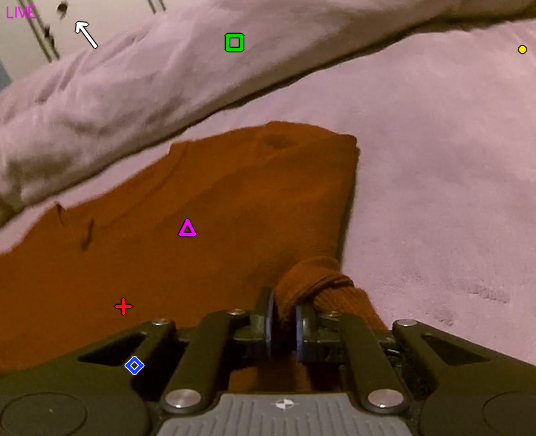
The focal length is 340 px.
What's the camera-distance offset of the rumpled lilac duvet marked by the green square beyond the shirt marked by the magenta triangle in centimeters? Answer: Approximately 15.2 centimeters.
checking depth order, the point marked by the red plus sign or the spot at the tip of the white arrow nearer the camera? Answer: The point marked by the red plus sign.
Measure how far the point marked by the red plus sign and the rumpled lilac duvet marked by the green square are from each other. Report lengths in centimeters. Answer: Approximately 33.4 centimeters.
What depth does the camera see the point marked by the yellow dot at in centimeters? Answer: Approximately 26.6 centimeters.
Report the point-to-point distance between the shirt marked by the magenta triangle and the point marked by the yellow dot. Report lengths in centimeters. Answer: Approximately 38.6 centimeters.
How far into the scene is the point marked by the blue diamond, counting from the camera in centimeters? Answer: Approximately 6.5 centimeters.
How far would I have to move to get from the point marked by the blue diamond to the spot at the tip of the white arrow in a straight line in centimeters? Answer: Approximately 240.9 centimeters.
